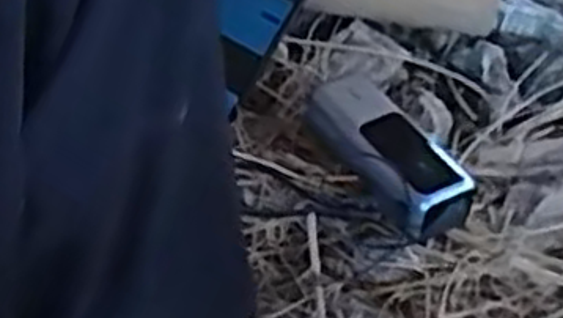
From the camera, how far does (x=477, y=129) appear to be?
88.3 cm

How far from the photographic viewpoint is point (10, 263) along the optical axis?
1.275 feet

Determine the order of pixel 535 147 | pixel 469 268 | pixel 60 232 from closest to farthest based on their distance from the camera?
pixel 60 232 < pixel 469 268 < pixel 535 147

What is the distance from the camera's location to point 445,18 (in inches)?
34.45

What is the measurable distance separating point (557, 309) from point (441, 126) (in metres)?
0.180

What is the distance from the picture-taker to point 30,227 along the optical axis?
15.21 inches

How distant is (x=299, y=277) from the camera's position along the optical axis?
768 millimetres

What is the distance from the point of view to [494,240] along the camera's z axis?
2.564ft

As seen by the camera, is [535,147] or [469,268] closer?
[469,268]

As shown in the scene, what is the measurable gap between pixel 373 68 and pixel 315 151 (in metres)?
0.113

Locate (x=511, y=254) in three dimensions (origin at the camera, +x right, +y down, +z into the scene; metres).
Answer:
(0.170, 0.072, 0.775)

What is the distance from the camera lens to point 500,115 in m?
0.891

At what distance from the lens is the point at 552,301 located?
29.68 inches

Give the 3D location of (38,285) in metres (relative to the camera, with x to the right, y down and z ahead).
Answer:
(-0.102, 0.053, 0.410)

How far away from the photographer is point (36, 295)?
0.414m

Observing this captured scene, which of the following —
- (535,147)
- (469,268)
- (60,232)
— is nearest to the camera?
(60,232)

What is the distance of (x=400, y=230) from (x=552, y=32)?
0.962ft

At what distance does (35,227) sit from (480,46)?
0.627m

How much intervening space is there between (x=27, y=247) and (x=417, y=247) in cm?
43.3

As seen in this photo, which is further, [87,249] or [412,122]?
[412,122]

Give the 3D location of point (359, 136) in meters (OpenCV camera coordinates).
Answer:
(0.061, -0.018, 0.814)

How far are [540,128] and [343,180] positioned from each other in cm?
18.6
